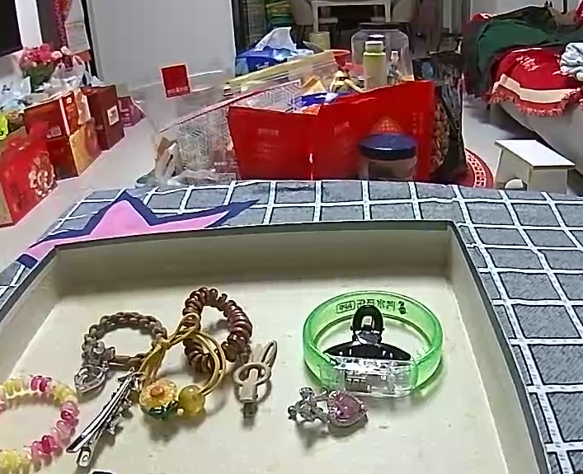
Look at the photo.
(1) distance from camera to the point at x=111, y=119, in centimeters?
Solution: approximately 286.6 centimeters
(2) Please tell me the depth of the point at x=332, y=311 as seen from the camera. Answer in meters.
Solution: approximately 0.285 meters
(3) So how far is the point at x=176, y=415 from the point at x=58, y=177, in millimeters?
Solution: approximately 2547 millimeters
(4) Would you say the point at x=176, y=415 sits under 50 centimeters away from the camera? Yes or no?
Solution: yes
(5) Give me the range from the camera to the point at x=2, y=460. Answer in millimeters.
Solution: approximately 210 millimeters
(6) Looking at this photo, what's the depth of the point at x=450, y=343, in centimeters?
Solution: approximately 26.6 centimeters
